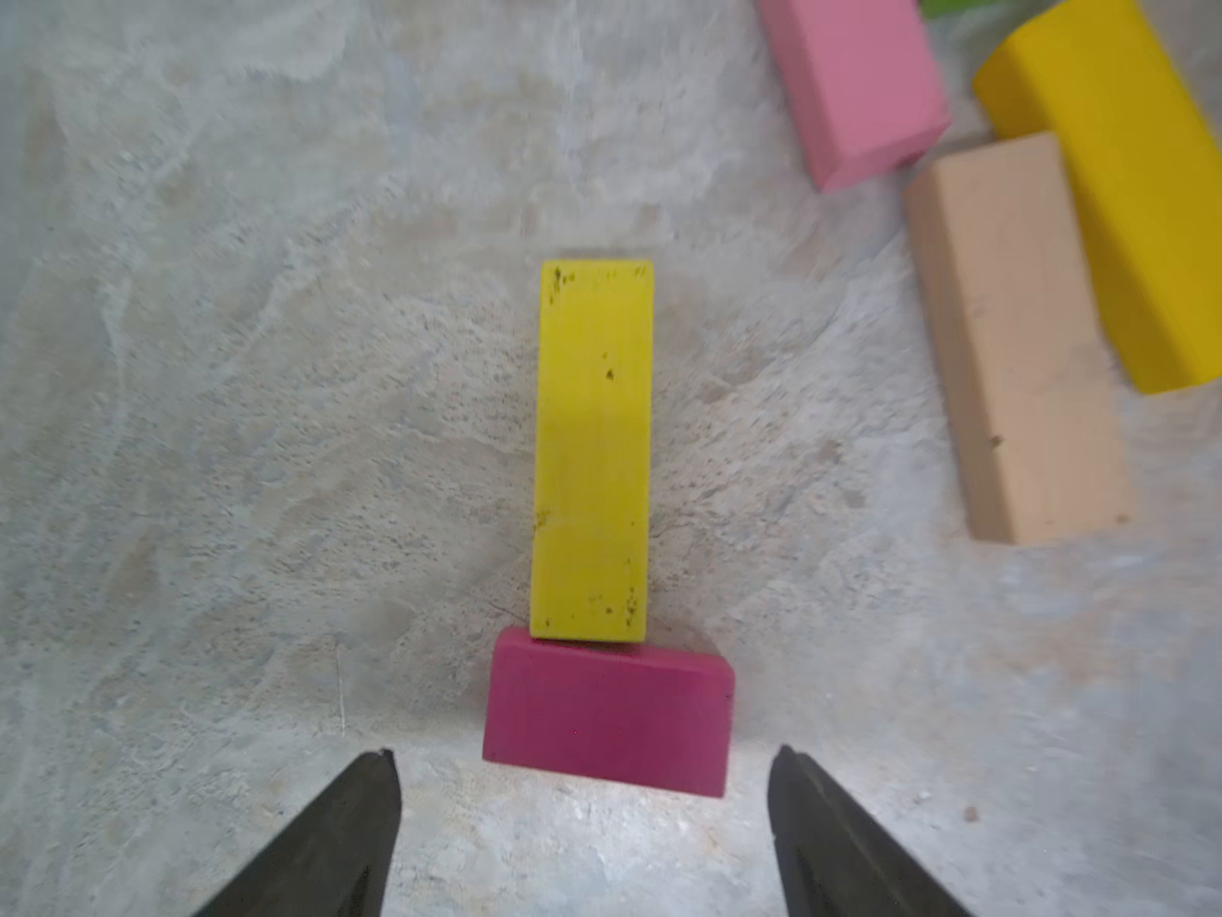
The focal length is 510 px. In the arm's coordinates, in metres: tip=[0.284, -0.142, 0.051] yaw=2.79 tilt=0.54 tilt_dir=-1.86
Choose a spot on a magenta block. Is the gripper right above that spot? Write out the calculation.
Magenta block: pixel (602, 711)
Where the gripper would land: (588, 723)
Gap right in the picture ≈ 0.003 m
Gap up in the picture ≈ 0.003 m
Picture right, in the arm's axes = (cos(yaw), sin(yaw)) = (cos(2.79), sin(2.79)) = (-0.939, 0.344)
Picture up, in the arm's axes = (-sin(yaw), cos(yaw)) = (-0.344, -0.939)
Move = gap right · picture right + gap up · picture up = 0.003 · (-0.939, 0.344) + 0.003 · (-0.344, -0.939) = (-0.004, -0.002) m
Goal = tip + move = (0.284, -0.142) + (-0.004, -0.002) = (0.280, -0.144) m
Distance to move = √((-0.004)² + (-0.002)²) = 0.004 m
Lined up (within 0.02 m)? 0.004 < 0.02, so yes
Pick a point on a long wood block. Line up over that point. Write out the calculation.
Long wood block: pixel (989, 205)
Where the gripper would land: (588, 723)
Gap right in the picture ≈ 0.095 m
Gap up in the picture ≈ 0.113 m
Picture right, in the arm's axes = (cos(yaw), sin(yaw)) = (cos(2.79), sin(2.79)) = (-0.939, 0.344)
Picture up, in the arm's axes = (-sin(yaw), cos(yaw)) = (-0.344, -0.939)
Move = gap right · picture right + gap up · picture up = 0.095 · (-0.939, 0.344) + 0.113 · (-0.344, -0.939) = (-0.128, -0.073) m
Goal = tip + move = (0.284, -0.142) + (-0.128, -0.073) = (0.156, -0.215) m
Distance to move = √((-0.128)² + (-0.073)²) = 0.147 m
Lined up to begin with (within 0.02 m)? 0.147 ≥ 0.02, so no
